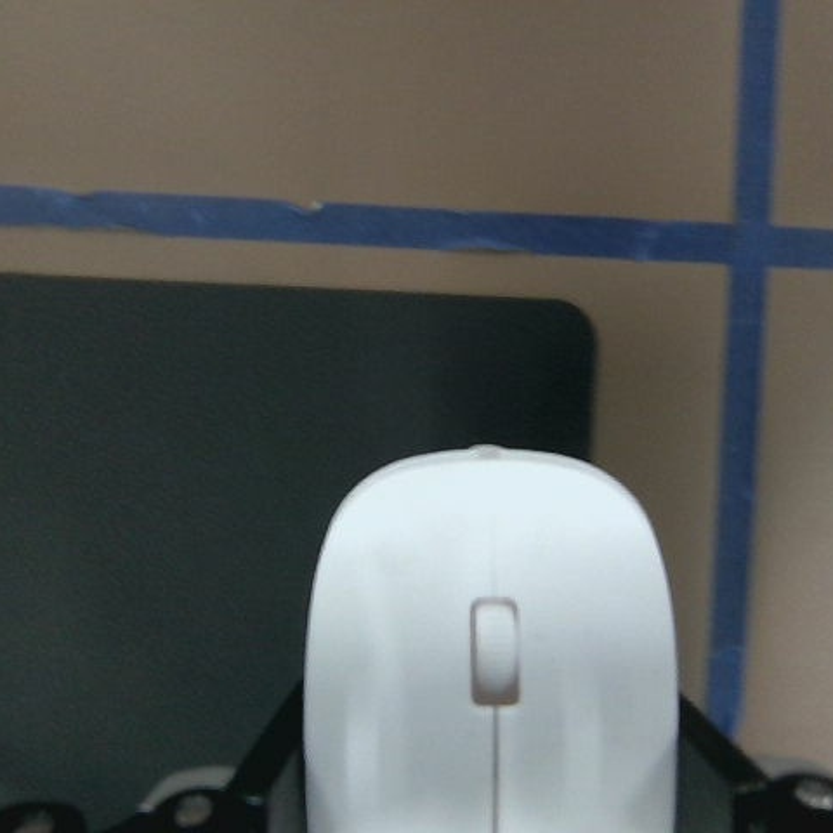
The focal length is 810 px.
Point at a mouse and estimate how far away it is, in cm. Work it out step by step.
Position in the image: (491, 686)
Endpoints: (306, 639), (674, 639)
Size in pixels = 674 - 306 = 368 px
True size ~ 6.1 cm
Distance = focal length * true size / size in pixels = 810 * 6.1 / 368 = 13.4 cm
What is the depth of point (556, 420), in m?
0.203
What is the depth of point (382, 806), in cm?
13.4
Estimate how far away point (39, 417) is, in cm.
19.7
